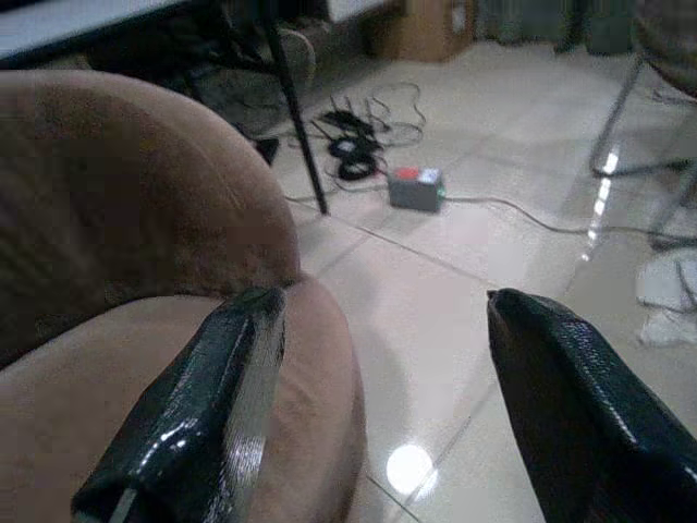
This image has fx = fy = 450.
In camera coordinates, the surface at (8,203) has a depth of 59.9 cm.
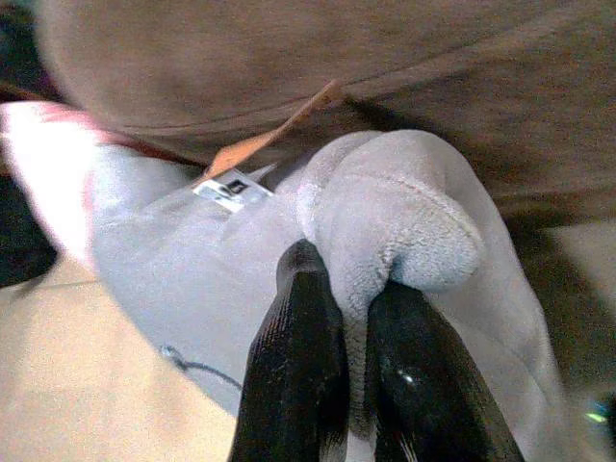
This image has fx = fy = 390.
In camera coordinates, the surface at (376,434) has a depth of 6.6 cm.
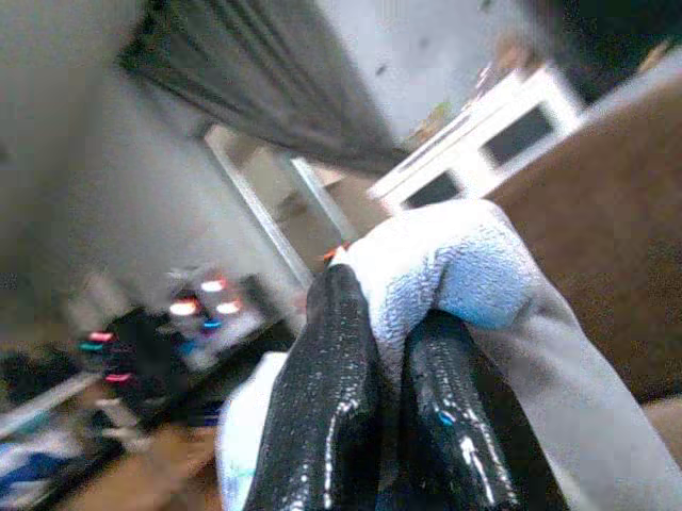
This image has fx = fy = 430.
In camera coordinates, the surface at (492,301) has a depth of 7.5 cm.
